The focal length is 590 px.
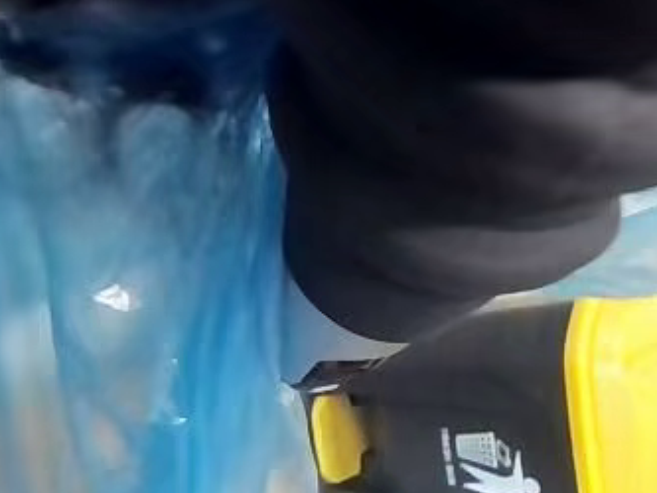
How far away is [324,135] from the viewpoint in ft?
0.22

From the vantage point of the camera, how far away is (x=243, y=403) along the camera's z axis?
9.6 cm

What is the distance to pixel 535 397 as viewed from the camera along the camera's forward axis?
56.0cm

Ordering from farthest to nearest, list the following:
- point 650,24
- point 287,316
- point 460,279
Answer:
1. point 287,316
2. point 460,279
3. point 650,24

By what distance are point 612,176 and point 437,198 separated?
16 millimetres

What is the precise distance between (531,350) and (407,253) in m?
0.54

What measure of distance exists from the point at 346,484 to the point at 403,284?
2.677 ft

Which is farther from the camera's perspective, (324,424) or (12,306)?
(324,424)

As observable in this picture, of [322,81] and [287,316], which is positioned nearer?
[322,81]

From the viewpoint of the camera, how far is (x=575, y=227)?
7.0 centimetres

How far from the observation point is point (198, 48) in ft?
0.28

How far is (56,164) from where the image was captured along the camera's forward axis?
90mm

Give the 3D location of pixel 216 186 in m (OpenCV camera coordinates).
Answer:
(-0.018, -0.009, 0.095)

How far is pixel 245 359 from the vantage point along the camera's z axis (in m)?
0.10

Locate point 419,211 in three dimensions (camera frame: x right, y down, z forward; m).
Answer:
(0.010, -0.004, 0.067)

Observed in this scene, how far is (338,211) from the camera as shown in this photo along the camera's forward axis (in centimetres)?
7.2

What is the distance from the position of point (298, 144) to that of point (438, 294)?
0.090 ft

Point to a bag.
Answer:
(56, 428)
